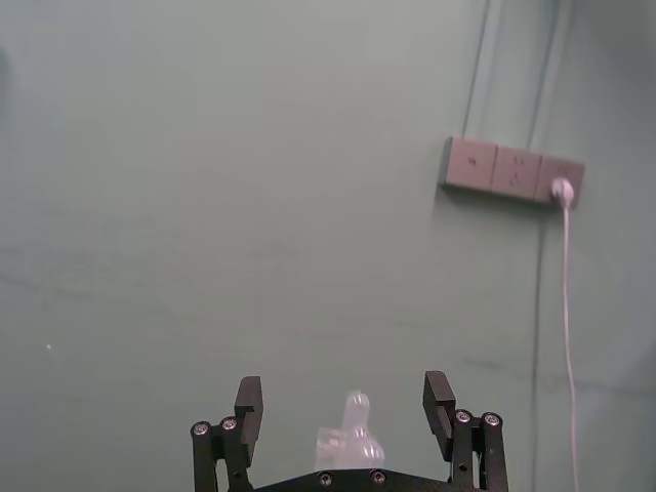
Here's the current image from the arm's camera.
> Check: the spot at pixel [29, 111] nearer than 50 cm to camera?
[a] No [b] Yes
[a]
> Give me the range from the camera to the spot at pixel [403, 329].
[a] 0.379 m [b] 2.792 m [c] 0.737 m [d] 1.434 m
[c]
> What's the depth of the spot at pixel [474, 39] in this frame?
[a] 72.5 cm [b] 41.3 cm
[a]
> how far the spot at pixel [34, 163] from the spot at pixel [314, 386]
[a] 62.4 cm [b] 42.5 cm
[a]
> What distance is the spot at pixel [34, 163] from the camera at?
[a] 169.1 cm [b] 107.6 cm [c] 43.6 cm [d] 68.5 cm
[d]
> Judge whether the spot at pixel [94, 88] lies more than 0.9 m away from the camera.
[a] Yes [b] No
[b]
